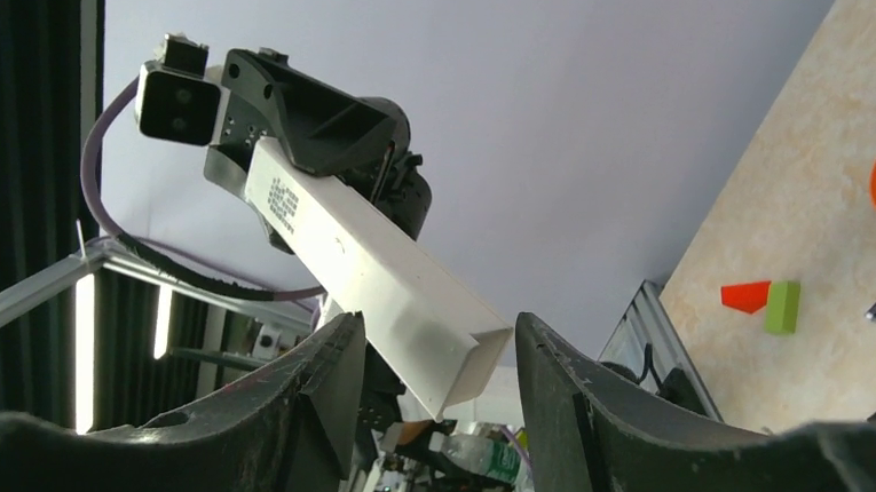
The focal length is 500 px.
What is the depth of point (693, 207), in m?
0.75
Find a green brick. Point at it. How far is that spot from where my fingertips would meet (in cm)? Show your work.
Where the fingertips would meet: at (437, 320), depth ~ 14.9 cm
Green brick: at (784, 291), depth ~ 47.7 cm
Ahead = object depth - fingertip depth = 47.7 - 14.9 = 32.8 cm
Right of the fingertips ~ 33.0 cm
Down from the fingertips ~ 1.8 cm
Straight-line distance = sqrt(ahead**2 + right**2 + down**2) = sqrt(32.8**2 + 33.0**2 + 1.8**2) = 46.6 cm
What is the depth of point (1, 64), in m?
1.80
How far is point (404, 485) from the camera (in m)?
3.56
